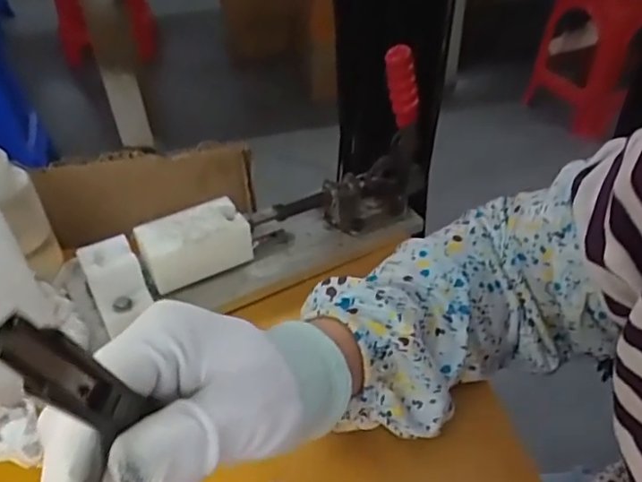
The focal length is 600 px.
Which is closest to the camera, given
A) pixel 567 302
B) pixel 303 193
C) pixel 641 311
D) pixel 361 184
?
pixel 641 311

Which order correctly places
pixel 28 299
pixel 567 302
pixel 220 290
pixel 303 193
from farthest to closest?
pixel 303 193 → pixel 220 290 → pixel 28 299 → pixel 567 302

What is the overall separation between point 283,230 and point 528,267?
0.191 m

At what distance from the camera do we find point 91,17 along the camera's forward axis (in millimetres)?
652

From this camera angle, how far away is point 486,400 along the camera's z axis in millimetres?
349

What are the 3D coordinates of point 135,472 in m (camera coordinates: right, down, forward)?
(-0.052, 0.065, 0.169)

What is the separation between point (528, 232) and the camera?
1.074ft

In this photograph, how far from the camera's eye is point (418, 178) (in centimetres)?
48.5

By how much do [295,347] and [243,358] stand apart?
0.031 m

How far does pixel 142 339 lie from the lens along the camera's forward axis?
20.3 cm

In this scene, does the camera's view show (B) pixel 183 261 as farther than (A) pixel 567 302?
Yes

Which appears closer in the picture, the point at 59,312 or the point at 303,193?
the point at 59,312

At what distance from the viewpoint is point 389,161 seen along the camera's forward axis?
468 millimetres

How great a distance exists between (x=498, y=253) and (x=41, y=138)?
5.560ft

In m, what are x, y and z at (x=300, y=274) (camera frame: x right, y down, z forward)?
(-0.015, 0.025, 0.436)

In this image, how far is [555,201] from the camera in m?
0.320

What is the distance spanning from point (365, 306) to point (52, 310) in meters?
0.226

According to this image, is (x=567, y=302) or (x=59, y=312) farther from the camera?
(x=59, y=312)

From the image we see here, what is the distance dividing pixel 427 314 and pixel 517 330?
3.05 inches

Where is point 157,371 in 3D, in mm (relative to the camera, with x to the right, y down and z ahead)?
(-56, 44, 204)

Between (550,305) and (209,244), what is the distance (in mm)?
218

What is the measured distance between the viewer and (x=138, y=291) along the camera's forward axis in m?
0.388

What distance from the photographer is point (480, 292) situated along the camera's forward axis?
341 mm
